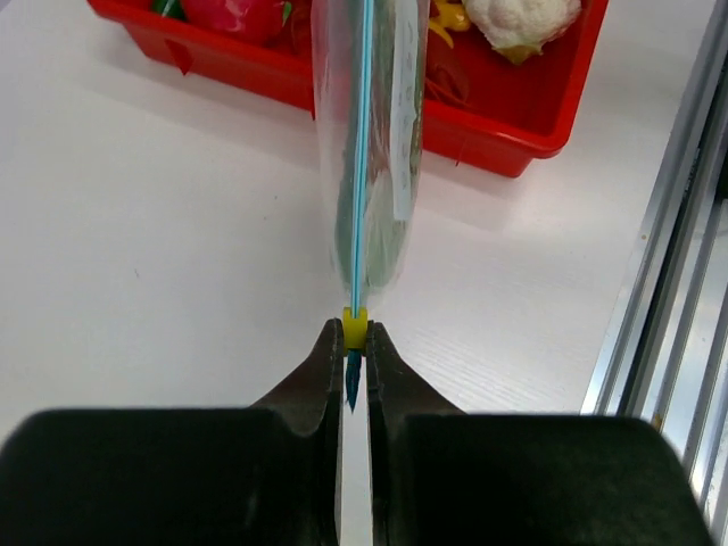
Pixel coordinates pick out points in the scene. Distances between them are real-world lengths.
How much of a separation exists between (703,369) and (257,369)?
372mm

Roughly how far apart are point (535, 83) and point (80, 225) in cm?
46.1

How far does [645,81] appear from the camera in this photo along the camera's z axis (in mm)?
452

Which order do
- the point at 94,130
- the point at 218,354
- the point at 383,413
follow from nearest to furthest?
the point at 383,413 < the point at 218,354 < the point at 94,130

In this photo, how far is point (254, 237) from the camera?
0.403 m

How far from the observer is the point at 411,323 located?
0.379m

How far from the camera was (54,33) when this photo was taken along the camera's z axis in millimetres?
472

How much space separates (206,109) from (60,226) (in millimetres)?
177

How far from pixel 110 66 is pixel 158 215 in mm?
187

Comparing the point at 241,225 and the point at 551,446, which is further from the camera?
the point at 241,225

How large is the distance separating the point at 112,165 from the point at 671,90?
1.856 feet

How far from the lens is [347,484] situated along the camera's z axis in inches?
2.61

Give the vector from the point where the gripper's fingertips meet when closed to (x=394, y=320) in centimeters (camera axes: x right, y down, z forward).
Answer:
(2.6, 1.7, 23.0)

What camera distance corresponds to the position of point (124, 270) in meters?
0.394

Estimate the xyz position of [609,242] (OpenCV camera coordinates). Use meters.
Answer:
(0.221, -0.031, 0.400)

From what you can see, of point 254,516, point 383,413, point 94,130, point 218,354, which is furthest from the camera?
point 94,130

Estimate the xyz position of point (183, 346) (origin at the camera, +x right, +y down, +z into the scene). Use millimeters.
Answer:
(-154, 59, 374)

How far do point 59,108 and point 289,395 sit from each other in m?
0.504

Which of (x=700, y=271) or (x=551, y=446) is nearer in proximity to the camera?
(x=551, y=446)

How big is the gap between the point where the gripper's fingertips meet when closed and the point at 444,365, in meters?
0.235

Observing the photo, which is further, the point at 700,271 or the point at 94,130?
the point at 94,130

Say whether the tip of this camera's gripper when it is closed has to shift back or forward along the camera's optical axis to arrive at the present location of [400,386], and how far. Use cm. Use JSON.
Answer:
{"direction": "back", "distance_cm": 5.8}

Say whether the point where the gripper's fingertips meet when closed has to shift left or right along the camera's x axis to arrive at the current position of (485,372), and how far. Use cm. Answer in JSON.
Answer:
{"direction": "right", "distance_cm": 10.1}

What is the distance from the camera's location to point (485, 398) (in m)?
0.360

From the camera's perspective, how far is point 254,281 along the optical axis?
0.390m

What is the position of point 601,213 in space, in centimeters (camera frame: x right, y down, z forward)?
(21.9, -5.9, 40.9)

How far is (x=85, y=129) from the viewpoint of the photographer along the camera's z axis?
438mm
